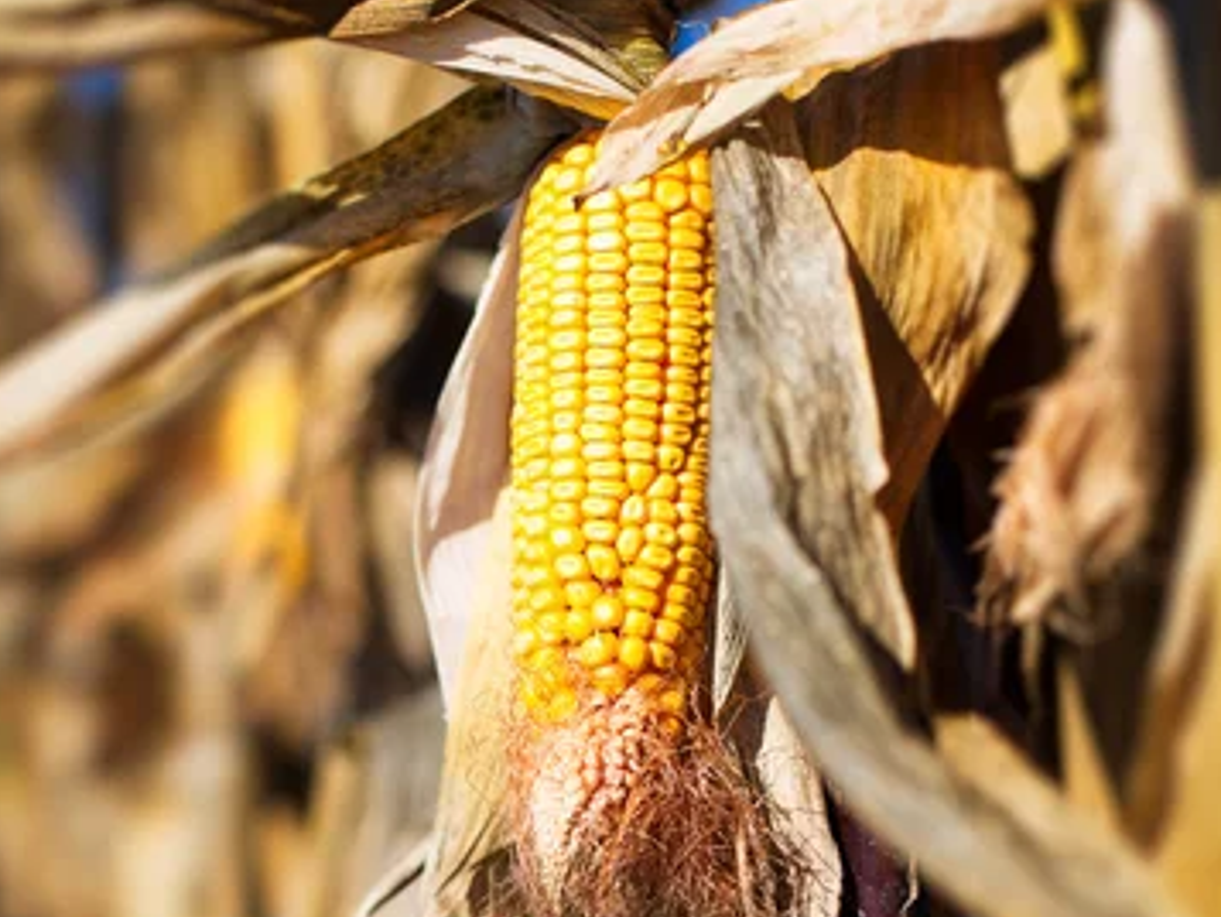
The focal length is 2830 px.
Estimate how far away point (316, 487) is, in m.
1.175
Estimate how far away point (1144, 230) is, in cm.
59.2
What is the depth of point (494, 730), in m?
0.775
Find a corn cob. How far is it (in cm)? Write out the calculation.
Pixel: (610, 439)
Edge pixels: (589, 145), (603, 699)
Apparent size = √((603 - 589)² + (699 - 145)²) = 554 px
Actual size ≈ 14.1 cm
Depth = focal length × actual size / apparent size = 2830 × 14.1 / 554 = 72.0 cm
